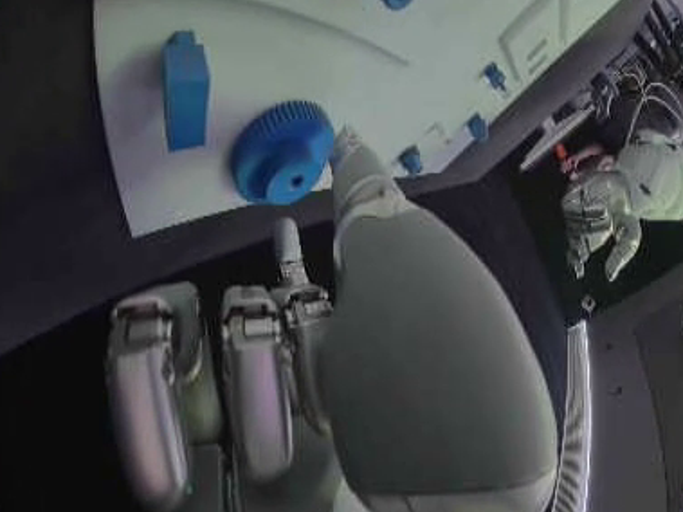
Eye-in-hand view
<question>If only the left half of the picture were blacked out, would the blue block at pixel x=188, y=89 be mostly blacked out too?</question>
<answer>yes</answer>
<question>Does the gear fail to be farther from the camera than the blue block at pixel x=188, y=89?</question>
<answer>no</answer>
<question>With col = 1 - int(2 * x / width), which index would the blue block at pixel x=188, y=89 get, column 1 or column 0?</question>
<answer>column 1</answer>
